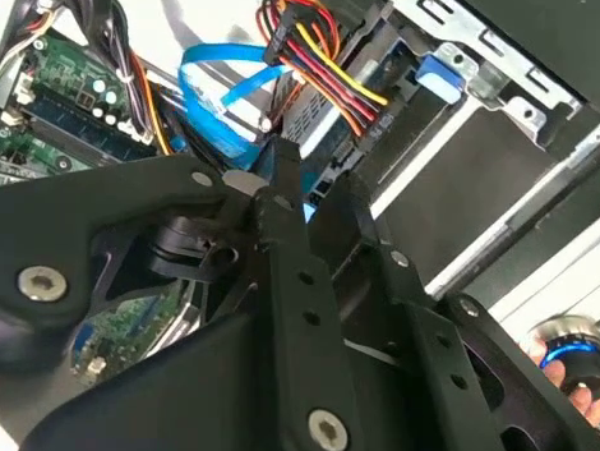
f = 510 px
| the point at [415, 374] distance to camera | 0.090 meters |
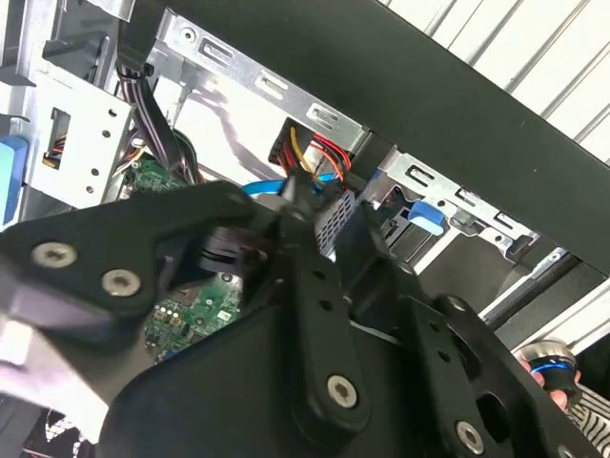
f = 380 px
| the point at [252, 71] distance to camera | 0.136 meters |
